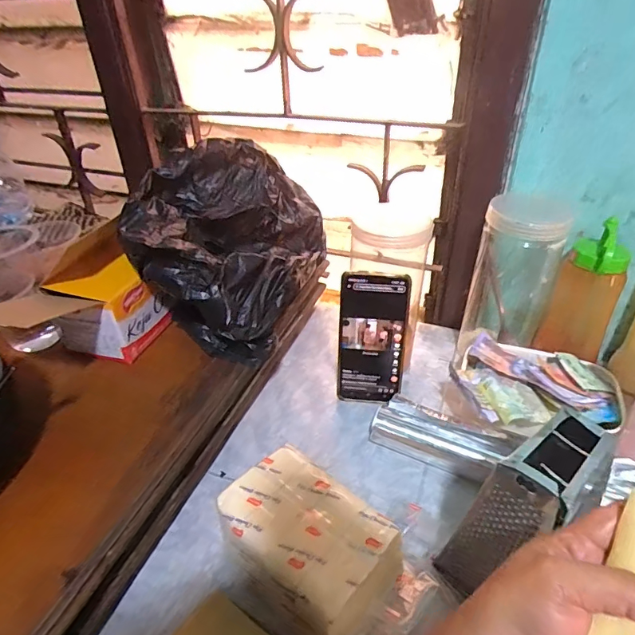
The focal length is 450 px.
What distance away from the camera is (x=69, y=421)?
44.4cm

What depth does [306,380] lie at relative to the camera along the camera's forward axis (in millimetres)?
596

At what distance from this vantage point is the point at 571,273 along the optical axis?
53.1cm

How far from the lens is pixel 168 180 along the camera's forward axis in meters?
0.524

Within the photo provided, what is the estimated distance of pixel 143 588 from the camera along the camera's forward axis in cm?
39.3

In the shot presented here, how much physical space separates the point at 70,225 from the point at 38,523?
62.8cm

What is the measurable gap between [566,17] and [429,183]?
0.813 feet

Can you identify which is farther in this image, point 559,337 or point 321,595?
point 559,337

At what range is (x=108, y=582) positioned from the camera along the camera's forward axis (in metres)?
0.361

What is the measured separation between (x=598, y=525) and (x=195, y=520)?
1.127ft

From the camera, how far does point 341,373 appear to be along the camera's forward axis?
0.551 metres

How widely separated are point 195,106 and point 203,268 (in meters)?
0.419

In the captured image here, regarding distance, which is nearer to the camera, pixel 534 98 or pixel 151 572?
pixel 151 572

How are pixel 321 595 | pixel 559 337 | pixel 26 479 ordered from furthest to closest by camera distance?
pixel 559 337 > pixel 26 479 > pixel 321 595

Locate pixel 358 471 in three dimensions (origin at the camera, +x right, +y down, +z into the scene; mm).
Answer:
(44, 166, 486)

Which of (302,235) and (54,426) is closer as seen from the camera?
(54,426)

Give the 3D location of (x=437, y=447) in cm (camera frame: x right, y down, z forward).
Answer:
(12.4, 13.4, 46.7)

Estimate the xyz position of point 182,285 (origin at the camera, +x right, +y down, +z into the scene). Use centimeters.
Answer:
(-13.3, -3.1, 44.6)

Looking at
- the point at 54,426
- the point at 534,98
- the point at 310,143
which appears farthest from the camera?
the point at 310,143

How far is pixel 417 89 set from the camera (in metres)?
0.603

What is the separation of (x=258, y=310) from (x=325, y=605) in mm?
292

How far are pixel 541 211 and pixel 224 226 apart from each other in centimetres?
39.0

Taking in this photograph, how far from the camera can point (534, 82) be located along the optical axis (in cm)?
48.4
